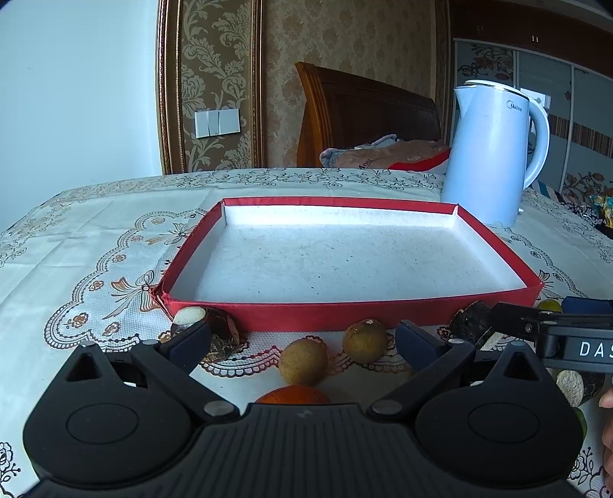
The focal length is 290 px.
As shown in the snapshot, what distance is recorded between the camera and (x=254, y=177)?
21.97 inches

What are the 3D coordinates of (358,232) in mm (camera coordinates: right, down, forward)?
(64, -26, 338)

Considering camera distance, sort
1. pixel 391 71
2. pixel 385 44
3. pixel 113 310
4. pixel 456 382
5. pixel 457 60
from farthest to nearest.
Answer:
pixel 457 60 → pixel 391 71 → pixel 385 44 → pixel 113 310 → pixel 456 382

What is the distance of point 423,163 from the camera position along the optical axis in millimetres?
1290

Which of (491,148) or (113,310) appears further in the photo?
(491,148)

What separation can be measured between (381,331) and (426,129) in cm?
243.7

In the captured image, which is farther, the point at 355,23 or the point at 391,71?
the point at 391,71

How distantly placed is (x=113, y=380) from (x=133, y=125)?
2.960 ft

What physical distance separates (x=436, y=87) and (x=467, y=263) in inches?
108.94

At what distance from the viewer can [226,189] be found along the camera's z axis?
475 mm

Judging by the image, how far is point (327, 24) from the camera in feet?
3.58

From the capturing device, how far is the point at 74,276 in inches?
9.60

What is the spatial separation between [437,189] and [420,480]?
0.59m

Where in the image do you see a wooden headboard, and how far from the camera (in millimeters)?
(363, 110), 1369 millimeters

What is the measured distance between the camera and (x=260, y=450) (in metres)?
0.05

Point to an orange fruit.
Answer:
[293, 396]

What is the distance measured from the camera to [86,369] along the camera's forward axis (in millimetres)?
69

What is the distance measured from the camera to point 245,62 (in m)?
0.85

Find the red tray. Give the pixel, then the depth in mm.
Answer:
(306,316), 186 mm

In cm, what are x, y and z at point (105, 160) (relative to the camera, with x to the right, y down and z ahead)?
(-61.3, -29.2, 69.6)
